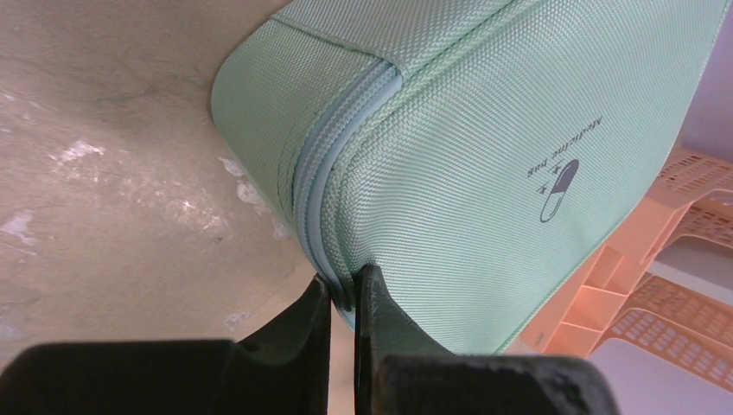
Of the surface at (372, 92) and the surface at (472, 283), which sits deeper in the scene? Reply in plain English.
Of the surface at (372, 92) and the surface at (472, 283), the one with the larger depth is the surface at (472, 283).
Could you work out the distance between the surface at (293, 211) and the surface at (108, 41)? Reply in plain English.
Going straight from the surface at (293, 211) to the surface at (108, 41) covers 9.3 centimeters.
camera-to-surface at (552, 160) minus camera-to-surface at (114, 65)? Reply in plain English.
The distance from the camera to the surface at (552, 160) exceeds that to the surface at (114, 65) by 3.7 centimeters.
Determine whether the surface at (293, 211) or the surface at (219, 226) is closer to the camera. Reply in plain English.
Between the surface at (293, 211) and the surface at (219, 226), the one that comes first in depth is the surface at (293, 211).
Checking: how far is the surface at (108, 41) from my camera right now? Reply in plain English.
From where the picture was taken, the surface at (108, 41) is about 12.9 centimeters away.
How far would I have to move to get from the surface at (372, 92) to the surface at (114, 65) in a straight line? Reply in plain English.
Taking depth into account, the surface at (372, 92) and the surface at (114, 65) are 10.1 centimeters apart.
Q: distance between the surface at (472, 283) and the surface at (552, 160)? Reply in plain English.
A string stretched from the surface at (472, 283) to the surface at (552, 160) would measure 6.9 centimeters.
